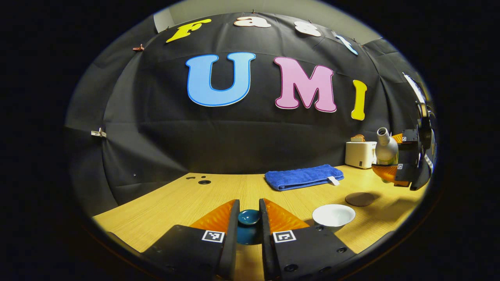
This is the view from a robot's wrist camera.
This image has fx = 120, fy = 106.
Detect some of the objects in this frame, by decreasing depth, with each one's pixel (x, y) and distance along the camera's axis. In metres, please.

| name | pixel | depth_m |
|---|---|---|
| pink letter M | [293, 75] | 0.501 |
| blue letter U | [200, 90] | 0.485 |
| blue towel | [283, 180] | 0.451 |

